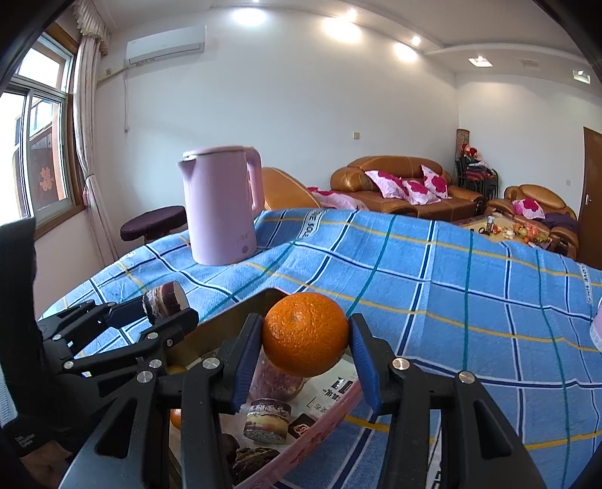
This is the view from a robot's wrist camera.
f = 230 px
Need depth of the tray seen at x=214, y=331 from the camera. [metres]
approx. 0.22 metres

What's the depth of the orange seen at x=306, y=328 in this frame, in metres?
approx. 0.10 metres

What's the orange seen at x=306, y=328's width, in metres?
approx. 0.04 metres

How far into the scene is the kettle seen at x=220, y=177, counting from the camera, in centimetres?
approx. 36 centimetres

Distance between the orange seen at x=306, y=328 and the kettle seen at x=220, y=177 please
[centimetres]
approx. 34 centimetres

